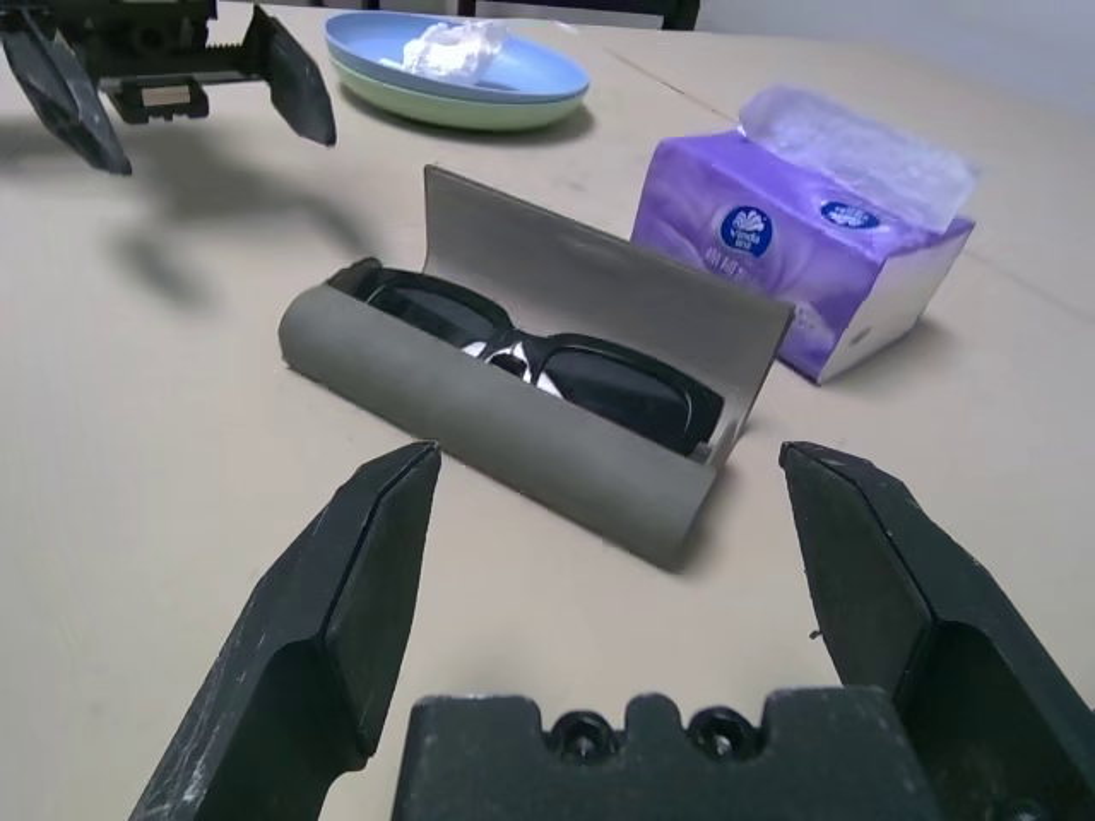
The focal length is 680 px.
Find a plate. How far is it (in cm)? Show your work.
Location: (473, 115)
Edge pixels: (346, 87), (559, 118)
Apparent size = sqrt((559 - 346)**2 + (118 - 87)**2) = 215 px
Physical size ~ 14.7 cm
Distance = focal length * physical size / apparent size = 680 * 14.7 / 215 = 46.5 cm
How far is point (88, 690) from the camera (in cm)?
14.4
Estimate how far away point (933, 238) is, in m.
0.28
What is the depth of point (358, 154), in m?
0.39
